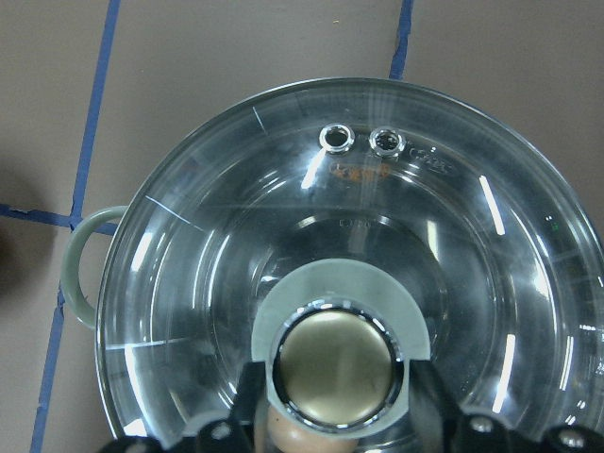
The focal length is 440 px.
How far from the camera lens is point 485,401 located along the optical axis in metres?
0.23

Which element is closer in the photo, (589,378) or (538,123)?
(589,378)

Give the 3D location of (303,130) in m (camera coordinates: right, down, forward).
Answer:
(0.000, -0.048, 0.221)

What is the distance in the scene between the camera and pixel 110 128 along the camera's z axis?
36.7cm

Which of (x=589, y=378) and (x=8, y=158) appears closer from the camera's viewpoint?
(x=589, y=378)

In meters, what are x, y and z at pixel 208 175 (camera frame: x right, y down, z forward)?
(-0.049, -0.026, 0.225)

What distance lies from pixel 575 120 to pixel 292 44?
0.732 feet

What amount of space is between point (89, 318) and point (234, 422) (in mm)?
155

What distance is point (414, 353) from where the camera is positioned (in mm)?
165

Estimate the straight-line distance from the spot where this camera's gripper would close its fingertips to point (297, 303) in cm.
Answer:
3.2

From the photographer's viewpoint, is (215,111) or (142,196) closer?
(142,196)

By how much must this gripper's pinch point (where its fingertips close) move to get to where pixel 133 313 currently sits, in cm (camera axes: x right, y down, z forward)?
(-9.7, -1.4, 5.9)

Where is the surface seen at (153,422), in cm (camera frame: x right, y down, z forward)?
(-7.4, 9.7, 21.6)

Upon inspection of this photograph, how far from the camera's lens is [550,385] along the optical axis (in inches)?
8.18

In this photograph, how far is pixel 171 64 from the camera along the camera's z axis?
0.36 m

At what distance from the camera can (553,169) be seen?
7.48 inches

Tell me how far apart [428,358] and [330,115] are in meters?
0.12

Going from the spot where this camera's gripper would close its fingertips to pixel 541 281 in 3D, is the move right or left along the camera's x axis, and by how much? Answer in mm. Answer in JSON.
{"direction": "right", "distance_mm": 102}

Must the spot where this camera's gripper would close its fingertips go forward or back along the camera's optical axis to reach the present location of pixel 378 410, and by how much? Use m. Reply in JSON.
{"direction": "back", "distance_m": 0.019}

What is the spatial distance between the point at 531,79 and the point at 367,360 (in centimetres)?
28.5

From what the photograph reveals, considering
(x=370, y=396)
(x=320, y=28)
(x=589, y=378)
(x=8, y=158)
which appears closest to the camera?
(x=370, y=396)

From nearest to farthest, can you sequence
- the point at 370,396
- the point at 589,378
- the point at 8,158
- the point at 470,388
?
the point at 370,396 → the point at 589,378 → the point at 470,388 → the point at 8,158

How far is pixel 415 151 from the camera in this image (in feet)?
0.72

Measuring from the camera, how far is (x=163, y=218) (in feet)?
0.73

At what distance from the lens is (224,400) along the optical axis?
0.777 ft

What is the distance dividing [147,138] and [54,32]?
129 mm

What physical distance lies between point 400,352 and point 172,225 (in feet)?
0.44
